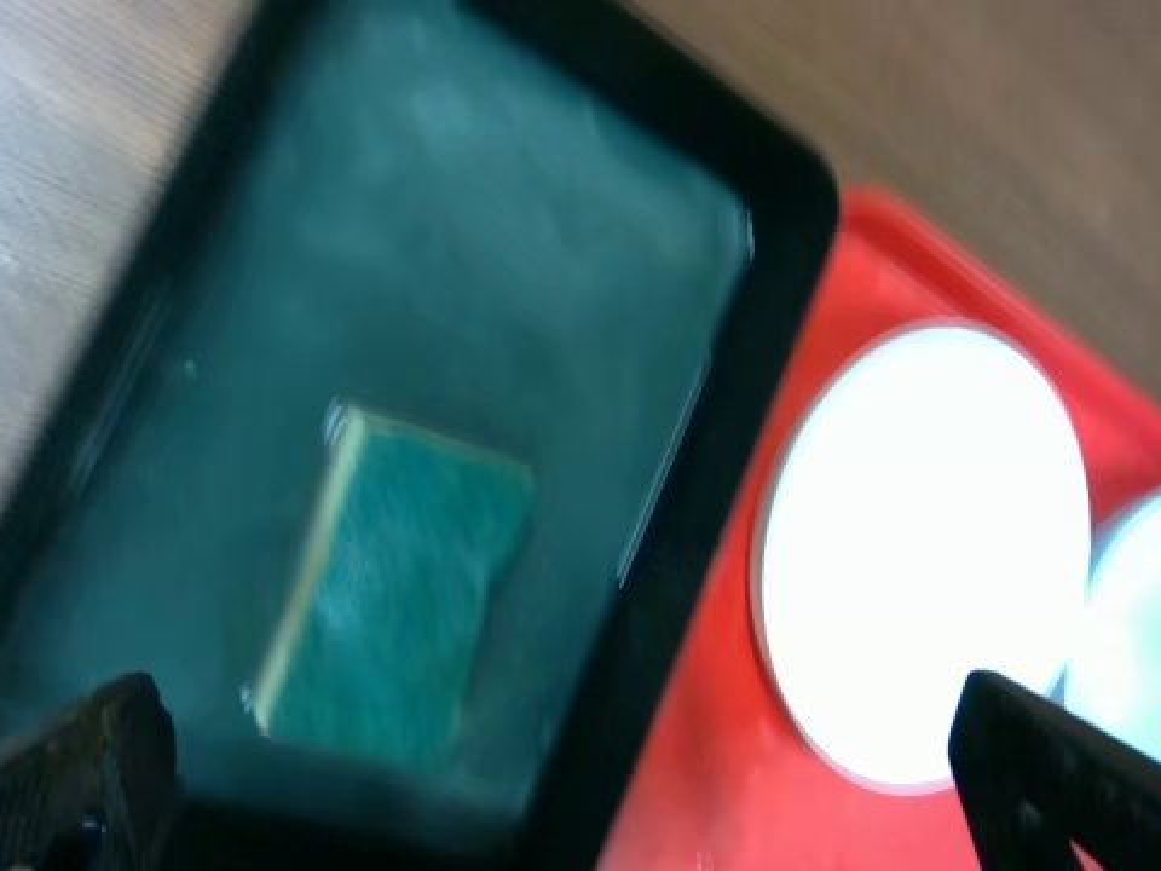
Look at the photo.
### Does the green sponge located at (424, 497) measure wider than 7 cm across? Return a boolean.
false

